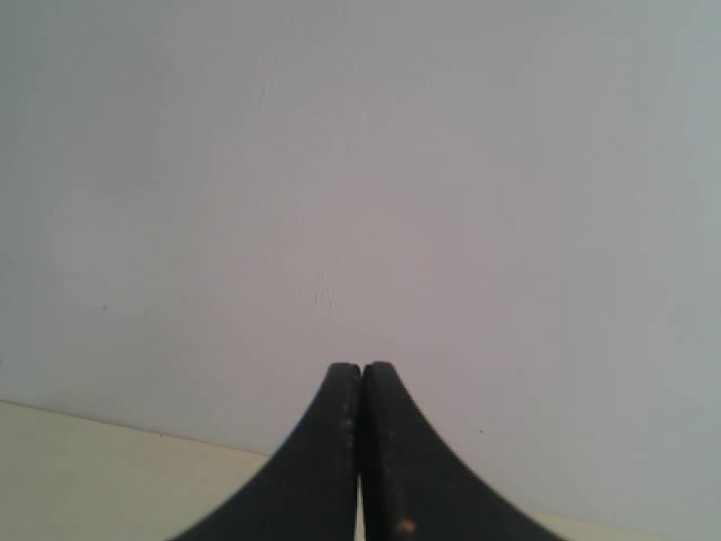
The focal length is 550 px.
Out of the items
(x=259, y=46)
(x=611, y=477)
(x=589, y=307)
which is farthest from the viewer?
(x=611, y=477)

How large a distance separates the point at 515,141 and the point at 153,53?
0.920 feet

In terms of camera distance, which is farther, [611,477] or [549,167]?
[611,477]

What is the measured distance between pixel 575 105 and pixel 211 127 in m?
0.277

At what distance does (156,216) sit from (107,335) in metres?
0.128

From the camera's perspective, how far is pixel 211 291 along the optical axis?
487 millimetres

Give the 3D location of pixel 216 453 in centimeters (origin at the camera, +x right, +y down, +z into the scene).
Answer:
(-13.6, 19.7, 53.6)

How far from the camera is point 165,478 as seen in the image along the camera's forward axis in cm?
49.6

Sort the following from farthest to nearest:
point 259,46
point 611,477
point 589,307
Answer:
1. point 611,477
2. point 589,307
3. point 259,46

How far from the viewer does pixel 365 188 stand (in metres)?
0.447

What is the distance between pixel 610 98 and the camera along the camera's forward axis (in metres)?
0.411

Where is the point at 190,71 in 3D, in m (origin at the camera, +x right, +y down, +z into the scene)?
(-0.127, -0.133, 0.421)

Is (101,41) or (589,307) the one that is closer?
(101,41)

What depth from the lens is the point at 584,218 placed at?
444 millimetres

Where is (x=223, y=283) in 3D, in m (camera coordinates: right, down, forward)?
(-0.118, 0.031, 0.484)

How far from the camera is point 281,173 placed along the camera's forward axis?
0.446 metres

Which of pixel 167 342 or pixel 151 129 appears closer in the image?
pixel 151 129

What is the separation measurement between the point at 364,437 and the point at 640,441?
0.513 meters

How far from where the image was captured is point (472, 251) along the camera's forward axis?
46.1 centimetres

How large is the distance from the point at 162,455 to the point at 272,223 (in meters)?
0.245

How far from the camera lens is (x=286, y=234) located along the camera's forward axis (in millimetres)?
465

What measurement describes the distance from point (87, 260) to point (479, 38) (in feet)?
1.207

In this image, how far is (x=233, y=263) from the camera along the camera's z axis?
0.476 m
